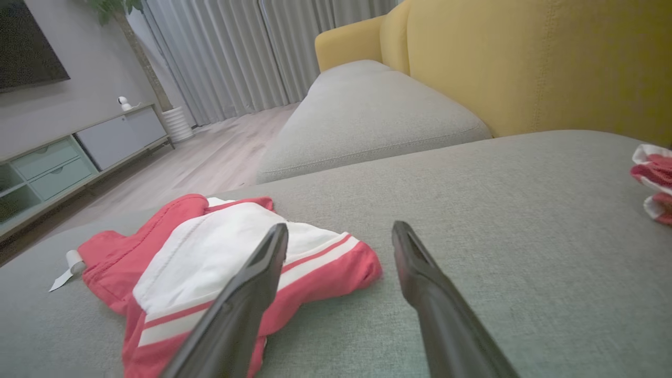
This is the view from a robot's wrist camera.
Input: I want to know how far the low cabinet at (63,158) is from the camera.
Output: 170 centimeters
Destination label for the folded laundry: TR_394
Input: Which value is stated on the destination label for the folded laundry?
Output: TR_394
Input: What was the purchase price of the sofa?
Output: The price of the sofa cannot be determined from the photograph.
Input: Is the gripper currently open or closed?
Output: It is open.
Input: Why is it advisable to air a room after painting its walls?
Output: Airing the room disperses paint fumes and helps the paint to dry.
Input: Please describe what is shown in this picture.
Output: Two dark gripper fingers are positioned above a grey upholstered seat on which a crumpled red and white garment lies, with a yellow sofa back, grey curtains and a low cabinet in the background.
Input: Based on this photo, what's the distance between the spot at (192,95) and the low cabinet at (63,158)?
Output: 221 centimeters
